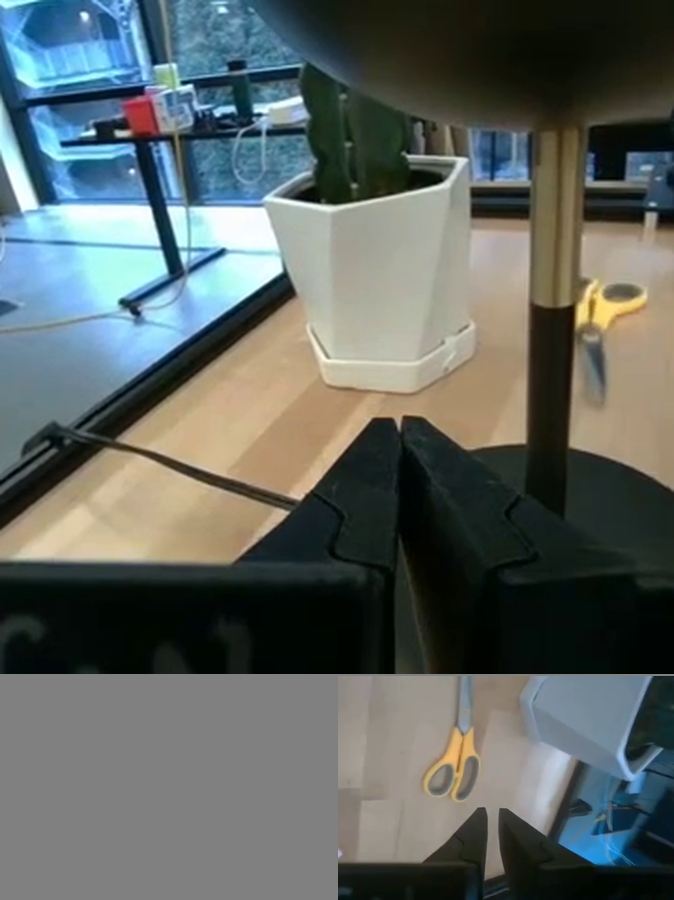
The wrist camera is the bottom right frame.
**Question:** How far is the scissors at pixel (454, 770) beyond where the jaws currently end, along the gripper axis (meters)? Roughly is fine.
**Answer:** About 0.17 meters along the axis.

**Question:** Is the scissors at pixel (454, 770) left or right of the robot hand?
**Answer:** Hmm, left.

